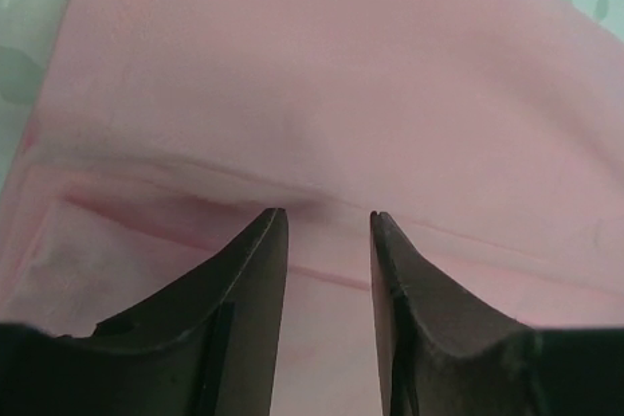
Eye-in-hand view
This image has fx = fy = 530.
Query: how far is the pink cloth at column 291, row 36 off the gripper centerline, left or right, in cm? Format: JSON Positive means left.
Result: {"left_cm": 1.2}
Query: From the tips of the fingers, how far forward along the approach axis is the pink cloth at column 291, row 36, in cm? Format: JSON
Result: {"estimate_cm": 5.3}
